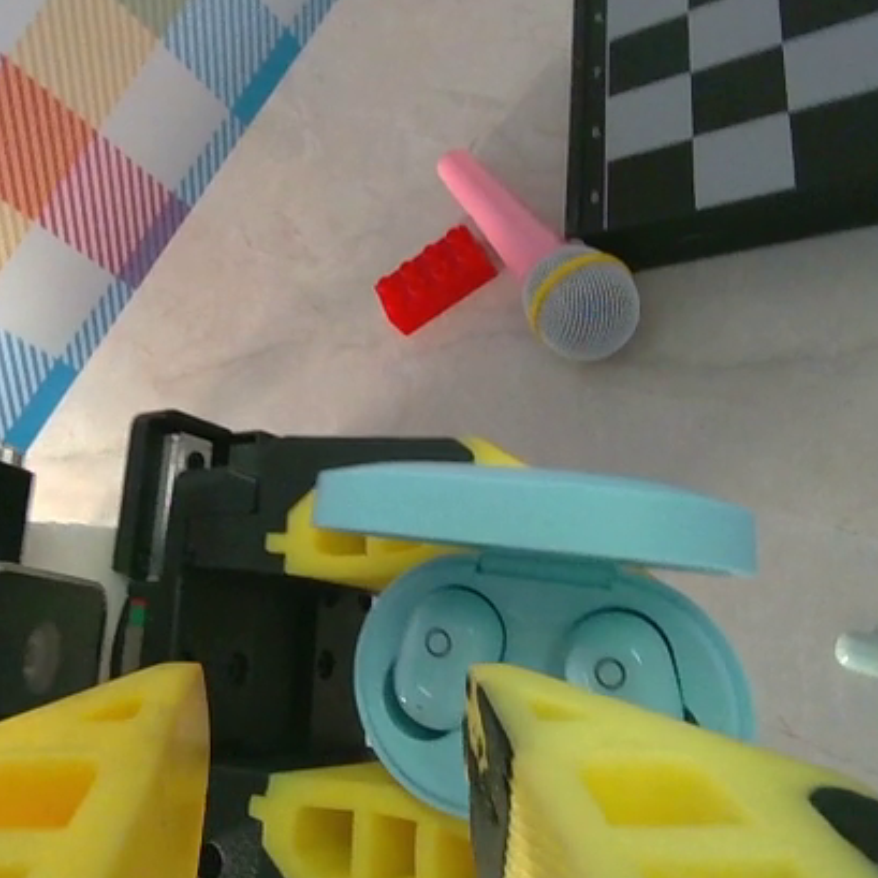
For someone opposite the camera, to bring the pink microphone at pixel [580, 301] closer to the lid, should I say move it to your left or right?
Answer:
right
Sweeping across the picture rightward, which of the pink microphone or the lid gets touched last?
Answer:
the pink microphone
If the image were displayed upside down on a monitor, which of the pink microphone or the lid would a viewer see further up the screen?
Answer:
the lid
